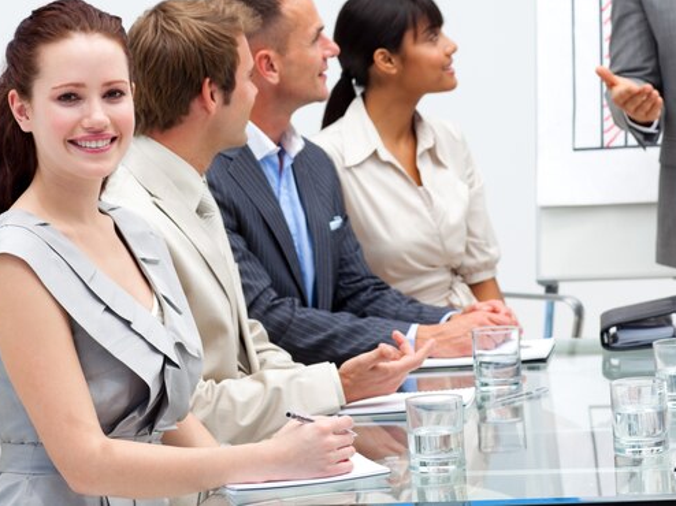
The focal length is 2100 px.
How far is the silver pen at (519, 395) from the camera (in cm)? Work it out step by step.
Opposite edges: (483, 404), (547, 390)
Real size parallel to the image plane ≈ 10.4 cm
Size in pixels = √((547 − 483)² + (404 − 390)²) = 66 px
Distance = focal length × real size ÷ size in pixels = 2100 × 10.4 ÷ 66 = 330.9 cm
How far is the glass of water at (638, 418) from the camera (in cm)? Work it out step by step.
Opposite edges: (638, 377), (637, 458)
Real size parallel to the image plane ≈ 10.2 cm
Size in pixels = √((638 − 637)² + (458 − 377)²) = 81 px
Distance = focal length × real size ÷ size in pixels = 2100 × 10.2 ÷ 81 = 264.4 cm
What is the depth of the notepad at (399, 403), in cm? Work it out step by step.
Opposite edges: (341, 409), (474, 395)
Real size parallel to the image plane ≈ 20.9 cm
Size in pixels = √((474 − 341)² + (409 − 395)²) = 134 px
Distance = focal length × real size ÷ size in pixels = 2100 × 20.9 ÷ 134 = 327.5 cm
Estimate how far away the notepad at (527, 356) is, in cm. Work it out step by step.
Opposite edges: (424, 360), (553, 349)
Real size parallel to the image plane ≈ 23.5 cm
Size in pixels = √((553 − 424)² + (360 − 349)²) = 129 px
Distance = focal length × real size ÷ size in pixels = 2100 × 23.5 ÷ 129 = 382.6 cm
